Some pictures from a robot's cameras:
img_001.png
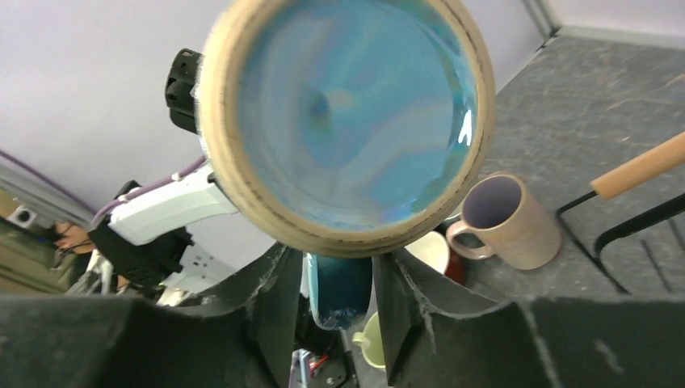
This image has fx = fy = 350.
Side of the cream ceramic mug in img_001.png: right.
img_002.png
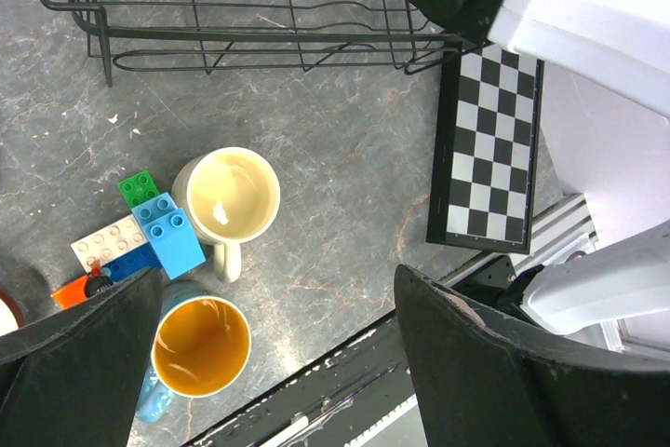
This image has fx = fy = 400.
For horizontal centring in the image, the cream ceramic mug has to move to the right.
